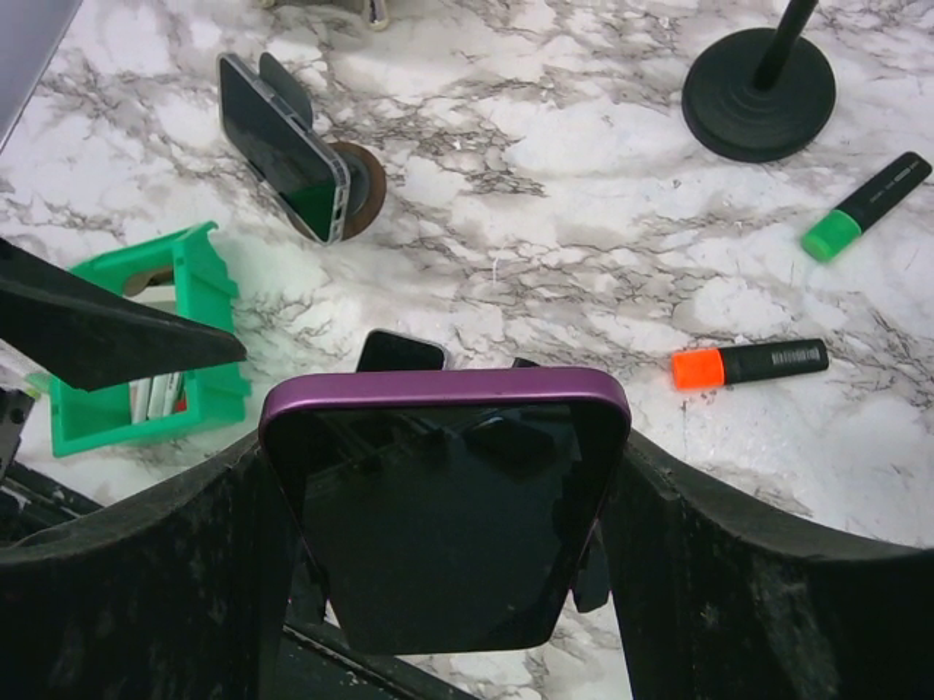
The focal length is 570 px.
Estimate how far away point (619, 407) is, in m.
0.11
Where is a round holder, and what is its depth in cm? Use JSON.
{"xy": [750, 124], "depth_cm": 43.7}
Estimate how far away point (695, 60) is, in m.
0.47
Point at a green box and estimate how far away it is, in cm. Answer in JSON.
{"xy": [89, 419], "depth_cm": 44.0}
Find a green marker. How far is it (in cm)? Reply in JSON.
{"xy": [877, 197], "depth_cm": 41.3}
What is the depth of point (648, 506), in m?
0.10
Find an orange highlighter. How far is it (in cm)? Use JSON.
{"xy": [708, 368], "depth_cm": 40.7}
